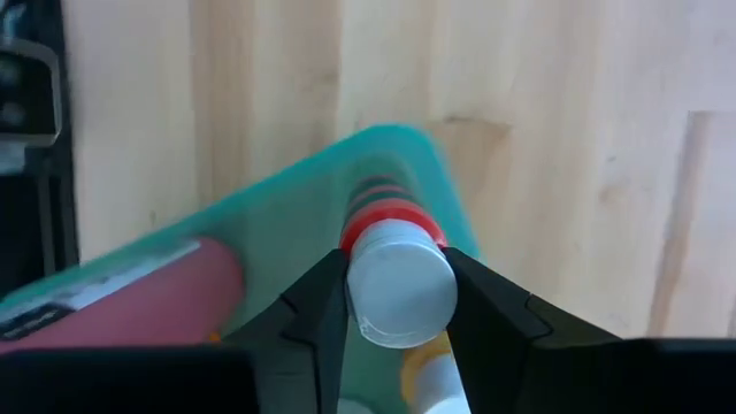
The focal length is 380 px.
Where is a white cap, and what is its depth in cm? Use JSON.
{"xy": [403, 285], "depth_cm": 8.8}
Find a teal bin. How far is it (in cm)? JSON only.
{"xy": [277, 222], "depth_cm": 20.0}
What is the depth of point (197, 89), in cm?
18.9
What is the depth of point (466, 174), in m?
0.193
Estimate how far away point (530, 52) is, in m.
0.183
